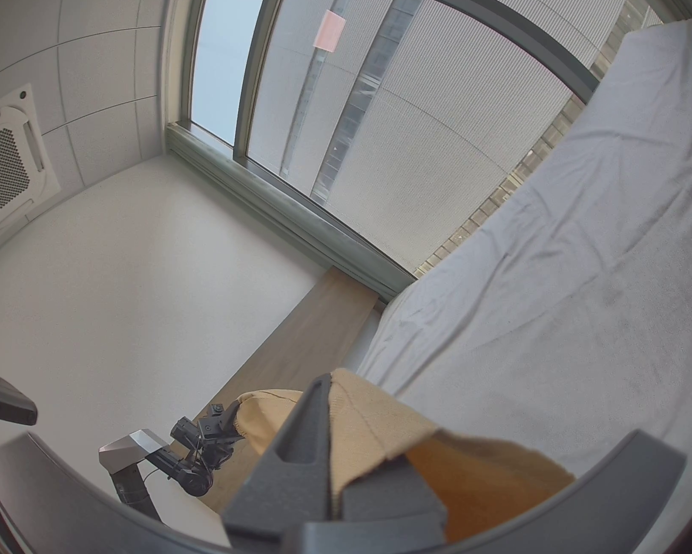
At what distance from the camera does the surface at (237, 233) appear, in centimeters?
That's 148 cm.
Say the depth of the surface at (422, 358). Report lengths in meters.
The surface at (422, 358) sits about 0.67 m away.
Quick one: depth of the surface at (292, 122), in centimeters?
Depth: 120 cm.
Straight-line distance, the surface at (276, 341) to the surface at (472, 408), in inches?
Approximately 38 in.
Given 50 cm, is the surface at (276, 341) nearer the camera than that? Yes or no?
no
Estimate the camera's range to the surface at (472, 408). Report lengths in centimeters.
Around 37 cm.
